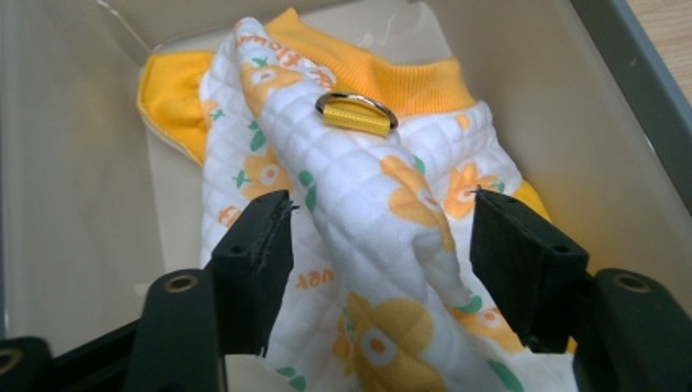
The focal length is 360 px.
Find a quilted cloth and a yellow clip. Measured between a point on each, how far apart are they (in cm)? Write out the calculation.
Quilted cloth: at (390, 324), depth ≈ 7.7 cm
Yellow clip: at (361, 115), depth ≈ 10.4 cm
Difference across the image ≈ 5.2 cm
Depth difference = 10.4 - 7.7 = 2.7 cm
Total distance = sqrt(difference across the image^2 + depth difference^2) = sqrt(5.2^2 + 2.7^2) = 5.9 cm
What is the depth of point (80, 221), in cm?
12.2
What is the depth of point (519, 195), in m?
0.15
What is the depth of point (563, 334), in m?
0.07
